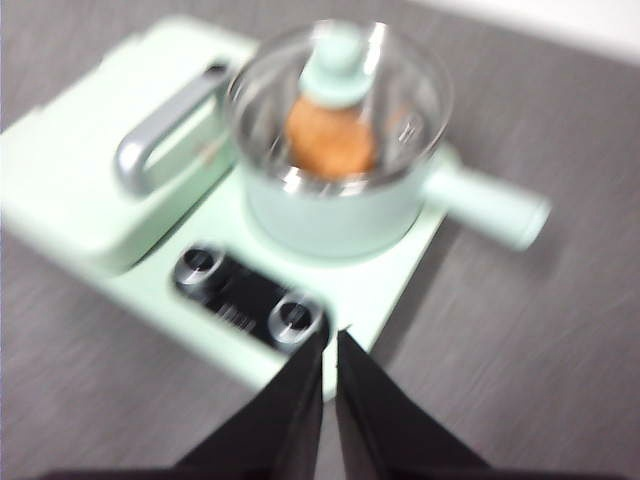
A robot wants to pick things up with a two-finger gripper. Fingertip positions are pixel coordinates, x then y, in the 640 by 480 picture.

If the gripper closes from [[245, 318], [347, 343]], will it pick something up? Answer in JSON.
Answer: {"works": true}

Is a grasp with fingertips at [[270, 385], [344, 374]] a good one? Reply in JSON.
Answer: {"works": false, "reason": "misses"}

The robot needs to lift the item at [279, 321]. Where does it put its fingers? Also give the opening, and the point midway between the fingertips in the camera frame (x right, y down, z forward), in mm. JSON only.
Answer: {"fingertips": [[272, 305], [321, 345]], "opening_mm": 47, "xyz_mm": [-22, 61, 318]}

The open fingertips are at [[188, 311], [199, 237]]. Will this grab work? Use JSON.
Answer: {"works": true}

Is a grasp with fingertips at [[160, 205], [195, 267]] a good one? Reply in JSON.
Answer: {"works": false, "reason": "finger_hits_object"}

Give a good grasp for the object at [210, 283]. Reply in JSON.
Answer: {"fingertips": [[167, 248], [238, 305]]}

